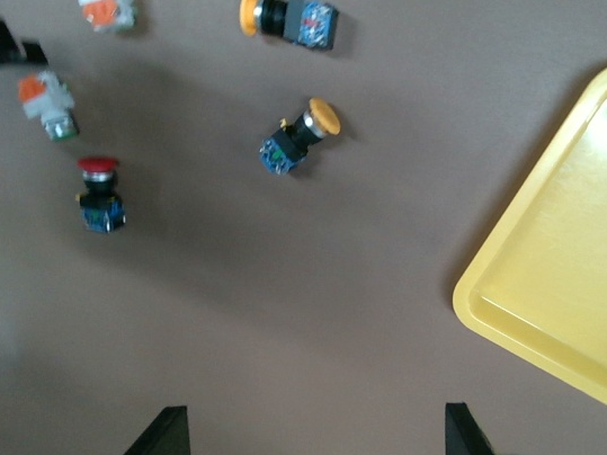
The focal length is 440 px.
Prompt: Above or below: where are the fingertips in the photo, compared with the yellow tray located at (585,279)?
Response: below

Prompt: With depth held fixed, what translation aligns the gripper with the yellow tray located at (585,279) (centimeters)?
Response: 23.8 to the right; 0.6 up

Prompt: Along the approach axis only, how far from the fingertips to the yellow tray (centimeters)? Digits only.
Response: 24.3

